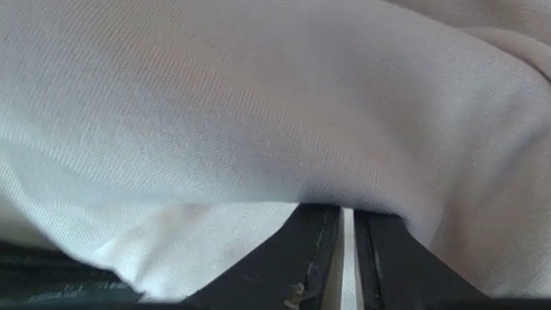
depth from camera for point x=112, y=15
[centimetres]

13.7

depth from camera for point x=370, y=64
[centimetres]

14.3

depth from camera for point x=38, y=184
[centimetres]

16.9

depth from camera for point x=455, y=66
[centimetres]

14.3

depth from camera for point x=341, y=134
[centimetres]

14.1

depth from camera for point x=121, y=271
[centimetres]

18.6

